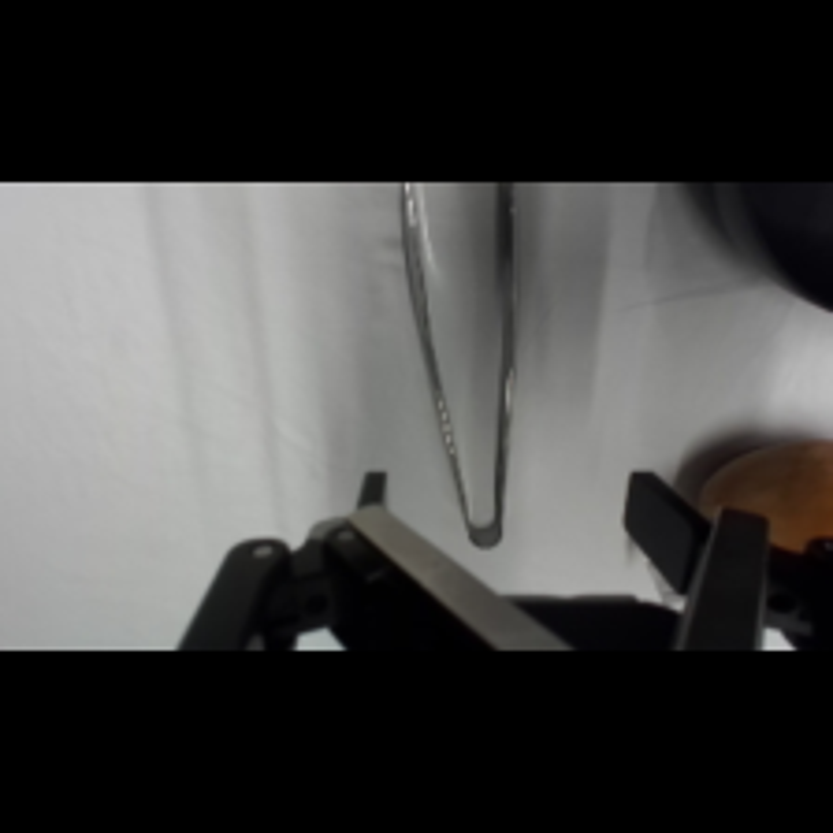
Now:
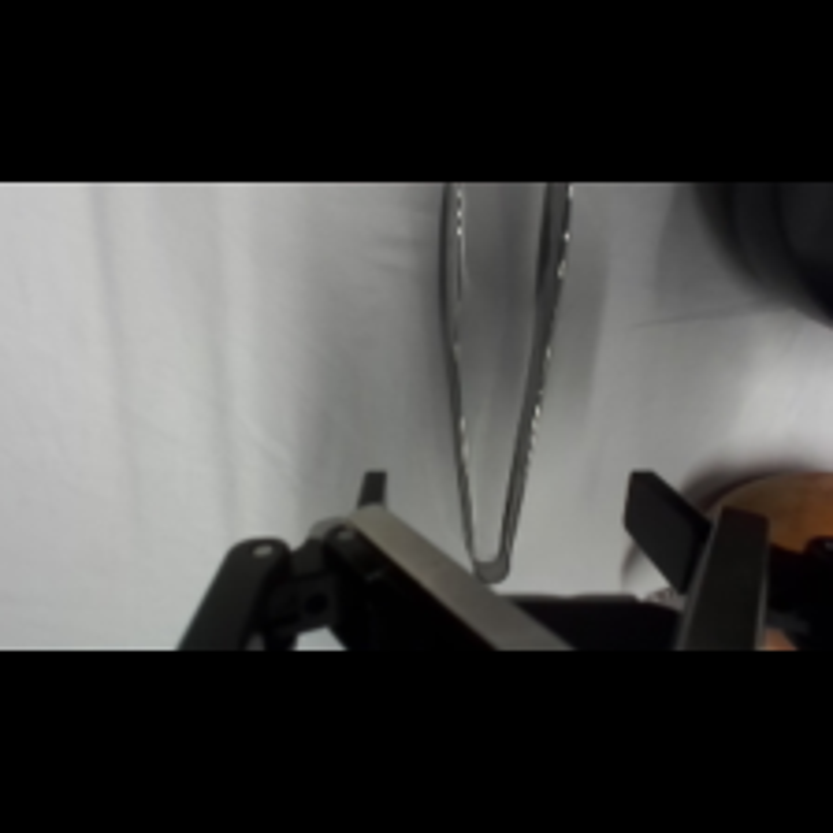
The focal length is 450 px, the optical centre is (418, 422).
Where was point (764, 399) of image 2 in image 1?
[761, 372]
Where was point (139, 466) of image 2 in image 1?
[183, 459]
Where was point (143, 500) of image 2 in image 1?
[188, 488]
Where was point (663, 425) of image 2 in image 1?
[662, 402]
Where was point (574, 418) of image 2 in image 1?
[575, 398]
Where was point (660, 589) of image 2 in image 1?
hidden
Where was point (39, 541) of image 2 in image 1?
[103, 527]
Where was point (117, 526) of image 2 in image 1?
[168, 512]
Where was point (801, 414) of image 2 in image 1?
[799, 385]
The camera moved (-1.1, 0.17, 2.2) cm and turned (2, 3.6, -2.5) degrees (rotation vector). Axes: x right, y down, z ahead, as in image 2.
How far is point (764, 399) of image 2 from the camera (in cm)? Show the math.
Match in image 1: (761, 372)
Lens distortion: small
With the camera's turn undone = (761, 372) rotated by (-2, -3.6, 2.5) degrees = (719, 403)
Parallax in x = 719 - 764 = -45 px
Pixels from centre = 719 - 418 = 301 px
Depth = (focal length · move right - pixels from centre · move ahead) / parallax = (450 · (-1.1) - 301 · 2.2) / (-45) = (-495 - 662.2) / (-45) = -1157.2 / (-45) = 25.7 cm
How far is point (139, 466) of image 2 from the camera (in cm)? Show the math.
Match in image 1: (183, 459)
Lens distortion: small
With the camera's turn undone = (183, 459) rotated by (-2, -3.6, 2.5) degrees = (143, 465)
Parallax in x = 143 - 139 = 4 px, too small to triangulate
Depth ≈ 26.5 cm
